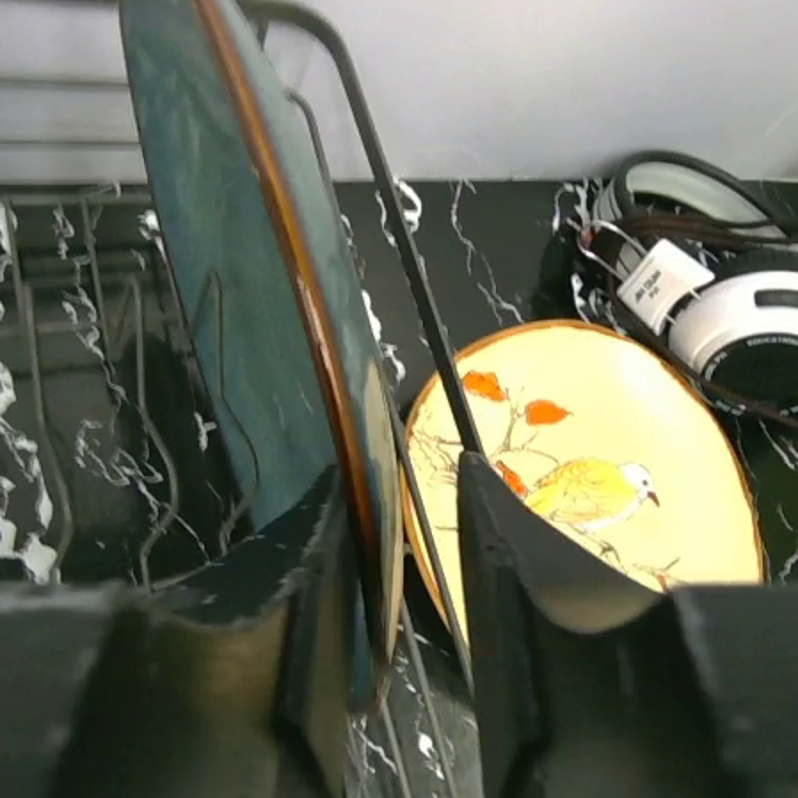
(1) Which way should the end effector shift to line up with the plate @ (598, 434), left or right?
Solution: right
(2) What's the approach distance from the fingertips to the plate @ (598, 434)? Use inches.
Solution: 5.3 inches
